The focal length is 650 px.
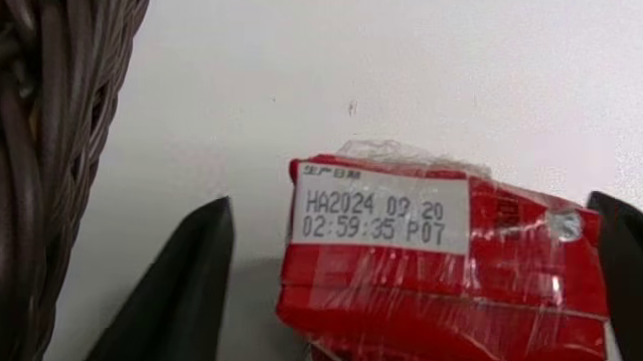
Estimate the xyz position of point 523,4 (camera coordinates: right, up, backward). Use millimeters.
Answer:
(66, 57, -212)

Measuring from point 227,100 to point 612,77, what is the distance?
0.390 ft

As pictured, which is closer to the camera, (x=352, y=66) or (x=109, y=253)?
(x=109, y=253)

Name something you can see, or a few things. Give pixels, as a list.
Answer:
- milk (443, 274)

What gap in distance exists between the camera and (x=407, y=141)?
0.195m

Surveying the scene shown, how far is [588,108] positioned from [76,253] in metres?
0.156

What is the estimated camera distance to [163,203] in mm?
191

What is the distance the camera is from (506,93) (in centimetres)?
20.0

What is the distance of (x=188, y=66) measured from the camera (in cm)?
20.9

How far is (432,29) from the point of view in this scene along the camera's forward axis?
210 millimetres

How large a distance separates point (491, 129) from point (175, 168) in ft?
0.310

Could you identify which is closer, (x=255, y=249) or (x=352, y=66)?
(x=255, y=249)

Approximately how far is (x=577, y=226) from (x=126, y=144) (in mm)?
134

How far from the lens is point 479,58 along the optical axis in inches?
8.06

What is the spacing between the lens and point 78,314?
179mm

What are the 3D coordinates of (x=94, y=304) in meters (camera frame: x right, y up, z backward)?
(-0.062, -0.034, -0.180)

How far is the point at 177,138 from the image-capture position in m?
0.199
